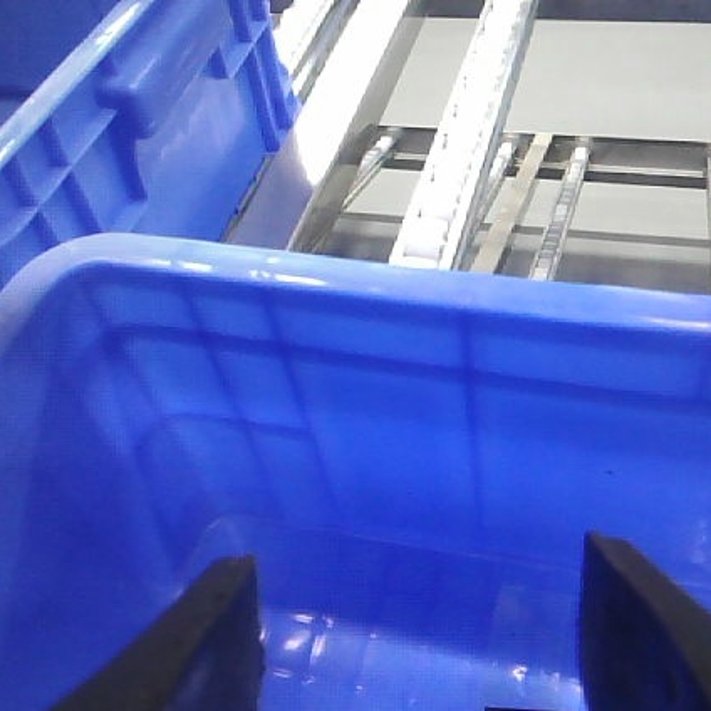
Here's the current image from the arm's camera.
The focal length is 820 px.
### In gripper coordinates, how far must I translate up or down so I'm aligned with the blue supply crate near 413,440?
Down 5.3 centimeters

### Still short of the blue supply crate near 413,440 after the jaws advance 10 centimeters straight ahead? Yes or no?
Yes

